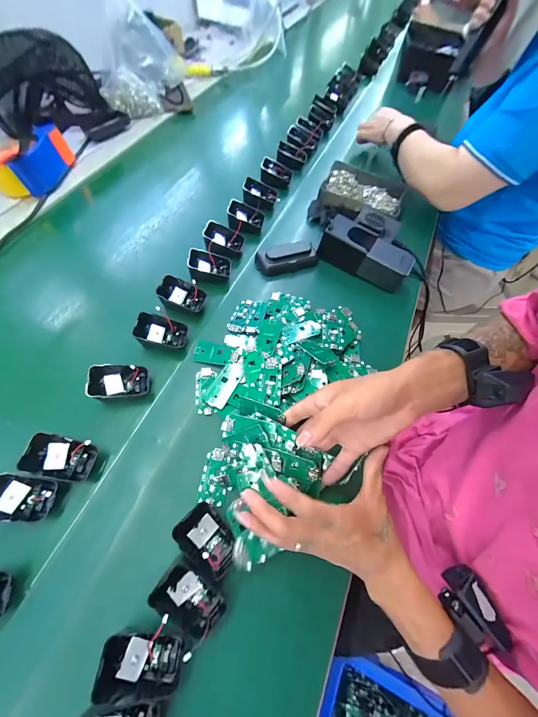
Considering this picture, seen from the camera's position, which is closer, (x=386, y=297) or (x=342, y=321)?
(x=342, y=321)

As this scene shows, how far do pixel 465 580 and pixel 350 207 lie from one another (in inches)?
23.18

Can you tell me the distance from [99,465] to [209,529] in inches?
6.34

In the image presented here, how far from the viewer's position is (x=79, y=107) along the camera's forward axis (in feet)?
2.332

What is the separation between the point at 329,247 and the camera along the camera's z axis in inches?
19.33

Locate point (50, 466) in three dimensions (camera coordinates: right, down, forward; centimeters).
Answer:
(-24.5, 12.1, 32.0)

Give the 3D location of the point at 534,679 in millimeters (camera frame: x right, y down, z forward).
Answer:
(233, 283, 252)

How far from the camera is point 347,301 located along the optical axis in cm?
53.0

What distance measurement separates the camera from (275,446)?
326mm

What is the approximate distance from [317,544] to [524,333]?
30.9cm

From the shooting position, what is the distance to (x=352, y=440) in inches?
11.84

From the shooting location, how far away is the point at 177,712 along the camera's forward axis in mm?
254

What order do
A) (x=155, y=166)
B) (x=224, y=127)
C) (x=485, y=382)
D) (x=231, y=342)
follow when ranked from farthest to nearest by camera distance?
1. (x=224, y=127)
2. (x=155, y=166)
3. (x=231, y=342)
4. (x=485, y=382)

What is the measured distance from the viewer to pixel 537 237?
2.048ft

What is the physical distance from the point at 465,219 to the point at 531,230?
151mm

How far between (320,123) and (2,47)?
0.670m

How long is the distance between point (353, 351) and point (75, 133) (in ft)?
2.576

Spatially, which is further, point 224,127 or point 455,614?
point 224,127

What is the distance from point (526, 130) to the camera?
0.452m

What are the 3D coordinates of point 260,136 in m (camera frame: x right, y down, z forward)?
(-0.035, -0.922, 1.188)

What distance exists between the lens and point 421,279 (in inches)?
20.98

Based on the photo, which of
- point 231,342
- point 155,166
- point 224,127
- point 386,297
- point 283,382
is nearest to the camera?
point 283,382

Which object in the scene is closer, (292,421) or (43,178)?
(292,421)
